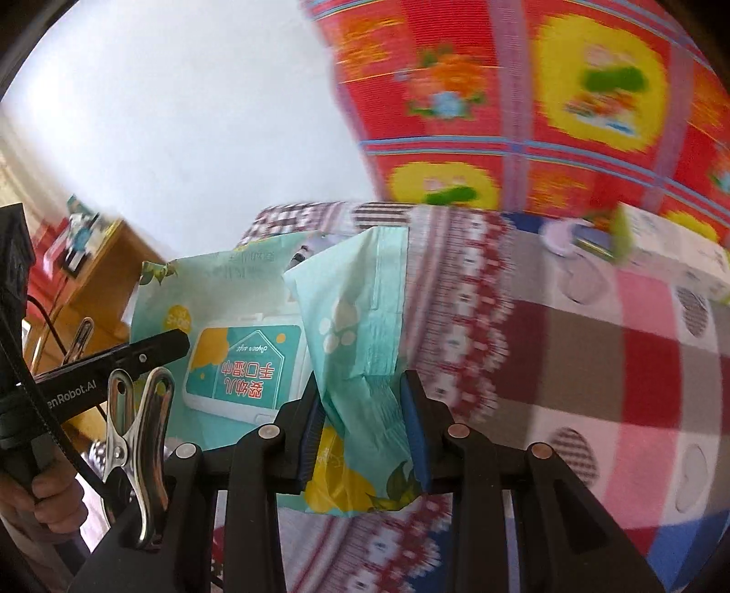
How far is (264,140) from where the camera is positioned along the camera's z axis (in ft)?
0.924

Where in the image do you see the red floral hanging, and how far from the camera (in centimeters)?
(547, 114), 14.8 centimeters

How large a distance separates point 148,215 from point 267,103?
0.613 meters

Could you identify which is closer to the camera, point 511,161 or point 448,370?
point 448,370

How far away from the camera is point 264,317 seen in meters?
0.144

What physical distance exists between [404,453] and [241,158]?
0.386 meters

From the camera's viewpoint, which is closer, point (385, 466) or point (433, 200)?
point (385, 466)

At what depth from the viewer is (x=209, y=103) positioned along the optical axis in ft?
0.795

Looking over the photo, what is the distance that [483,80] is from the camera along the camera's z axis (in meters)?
0.149

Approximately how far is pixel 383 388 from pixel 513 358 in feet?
0.366

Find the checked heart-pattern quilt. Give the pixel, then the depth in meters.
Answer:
(592,356), 0.142 meters

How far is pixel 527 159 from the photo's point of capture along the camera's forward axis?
0.194 m

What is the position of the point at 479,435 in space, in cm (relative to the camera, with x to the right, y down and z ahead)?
(3.3, 3.8, 7.1)

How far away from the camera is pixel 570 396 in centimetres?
13.5

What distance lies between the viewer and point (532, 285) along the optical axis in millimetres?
186

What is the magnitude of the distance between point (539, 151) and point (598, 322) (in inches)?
5.83

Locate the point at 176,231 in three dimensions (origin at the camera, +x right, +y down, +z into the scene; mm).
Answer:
(-505, -197, 608)

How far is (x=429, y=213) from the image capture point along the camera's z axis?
257mm

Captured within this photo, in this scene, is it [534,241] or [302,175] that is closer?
[534,241]
